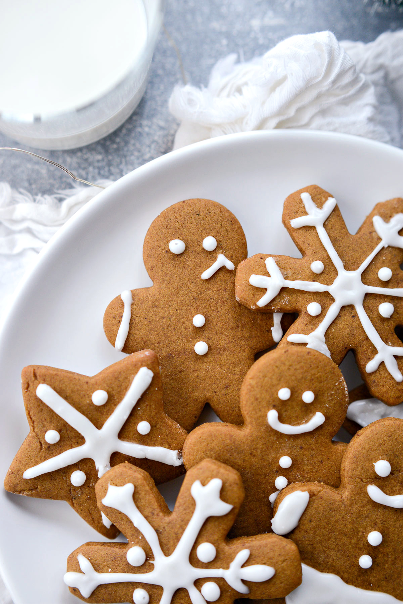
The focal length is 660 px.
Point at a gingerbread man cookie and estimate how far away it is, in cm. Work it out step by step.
Pixel: (192, 311)
Edge pixels: (183, 201), (192, 426)
Apparent size = sqrt((192 - 183)**2 + (426 - 201)**2) = 225 px
True size ~ 7.9 cm
Depth = focal length * true size / apparent size = 660 * 7.9 / 225 = 23.2 cm
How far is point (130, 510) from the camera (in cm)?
20.6
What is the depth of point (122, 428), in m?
0.218
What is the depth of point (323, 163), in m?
0.252
